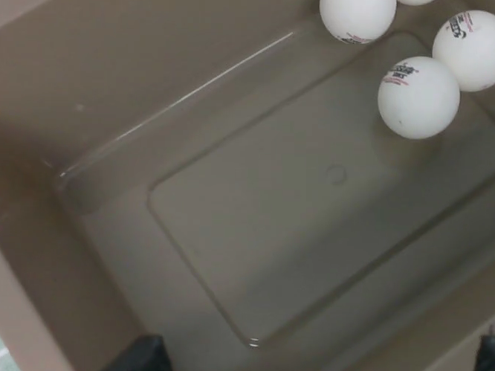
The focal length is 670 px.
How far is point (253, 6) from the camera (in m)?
0.340
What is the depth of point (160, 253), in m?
0.325
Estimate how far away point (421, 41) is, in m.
0.371
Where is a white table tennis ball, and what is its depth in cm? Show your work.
Position in the image: (420, 97)
Endpoints: (381, 116), (455, 79)
Apparent span = √((455 - 381)² + (116 - 79)²) = 83 px
Actual span ≈ 3.9 cm
Depth = focal length · actual span / apparent span = 670 · 3.9 / 83 = 31.5 cm
